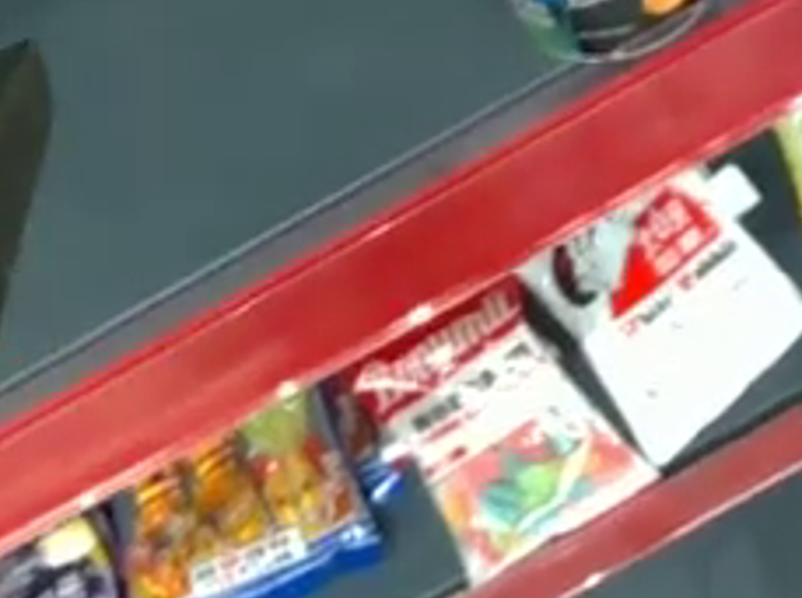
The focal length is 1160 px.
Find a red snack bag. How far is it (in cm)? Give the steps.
Position in the image: (530, 466)
Edges: (421, 478), (569, 378)
Size in pixels = sqrt((569 - 421)^2 + (478 - 378)^2) = 179 px
Physical size ≈ 10.8 cm
Depth = focal length * physical size / size in pixels = 1160 * 10.8 / 179 = 70.0 cm
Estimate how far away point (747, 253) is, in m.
0.696
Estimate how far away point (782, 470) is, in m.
0.695
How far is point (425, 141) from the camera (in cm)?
34.2
